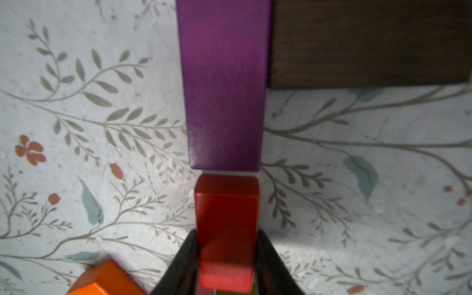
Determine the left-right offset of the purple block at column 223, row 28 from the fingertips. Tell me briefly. About 0.2 cm to the left, I think.
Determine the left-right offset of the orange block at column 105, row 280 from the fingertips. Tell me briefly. About 7.9 cm to the left, I think.
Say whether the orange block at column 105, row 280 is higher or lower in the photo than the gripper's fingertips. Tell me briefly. In the photo, the orange block at column 105, row 280 appears lower than the gripper's fingertips.
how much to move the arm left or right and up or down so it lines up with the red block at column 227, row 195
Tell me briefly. 0.2 cm to the left and 3.8 cm up should do it.
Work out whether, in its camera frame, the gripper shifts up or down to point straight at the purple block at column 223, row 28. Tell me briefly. Up, toward the purple block at column 223, row 28.
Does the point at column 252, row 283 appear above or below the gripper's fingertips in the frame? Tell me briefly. In the frame, the point at column 252, row 283 is below the gripper's fingertips.
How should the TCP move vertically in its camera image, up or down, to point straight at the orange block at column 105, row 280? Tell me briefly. Looks like down.
